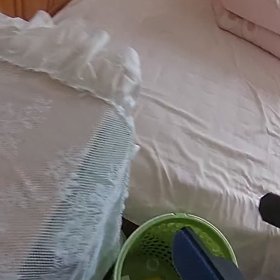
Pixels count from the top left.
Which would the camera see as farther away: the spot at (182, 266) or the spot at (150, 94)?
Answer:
The spot at (150, 94).
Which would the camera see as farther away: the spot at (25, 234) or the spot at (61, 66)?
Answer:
The spot at (61, 66).
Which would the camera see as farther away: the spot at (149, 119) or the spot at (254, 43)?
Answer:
The spot at (254, 43).
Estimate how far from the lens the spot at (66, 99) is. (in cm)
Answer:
29.0 cm.
